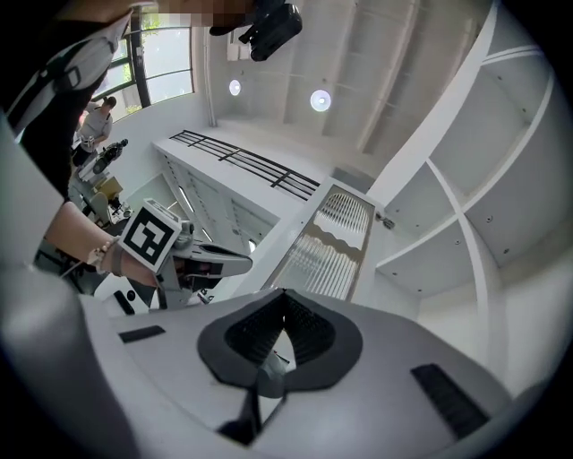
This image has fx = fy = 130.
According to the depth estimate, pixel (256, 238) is 11 ft from the camera.
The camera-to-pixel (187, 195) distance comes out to 14 ft.
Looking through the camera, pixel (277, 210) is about 6 ft away.
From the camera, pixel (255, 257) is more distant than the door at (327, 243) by 4 ft.
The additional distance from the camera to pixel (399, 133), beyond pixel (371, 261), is 7 ft.
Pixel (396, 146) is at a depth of 9 ft.
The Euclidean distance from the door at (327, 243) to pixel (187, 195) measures 18 ft.
